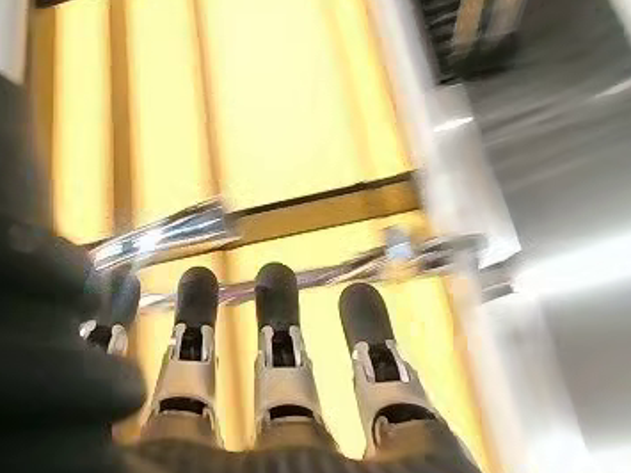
Checking: how far is the spot at x=541, y=198 from the spot at x=180, y=246? Use centimetres. Roughly is fine. Say it as you would aloud.
Answer: thirty-six centimetres
Checking: how far is the spot at x=180, y=246 from my camera right now? Use centimetres. Roughly is fine. Say it as you would aloud.
Answer: fifty-one centimetres
camera to the spot at x=541, y=198 distance pls
Use centimetres. Roughly is fine. Say it as you would aloud.
Answer: fifty-nine centimetres
Estimate depth: the spot at x=431, y=13. Use centimetres. Roughly is fine. Say it as you would aloud.
Answer: sixty-five centimetres
distance from camera to the spot at x=498, y=210? Use centimetres. Roughly is fine. Say it as you would aloud.
Answer: fifty-nine centimetres
The spot at x=422, y=249 from the spot at x=575, y=424, distance? Use centimetres. Roughly is fine. Say it as you would aloud.
Answer: nineteen centimetres
Distance of the spot at x=587, y=36 from the lens? Use centimetres. Roughly is fine. Say it as you would aloud.
Answer: sixty-three centimetres
Estimate the camera's range to the spot at x=422, y=249. Use centimetres. Roughly is fine. Say it as you would aloud.
Answer: sixty-one centimetres
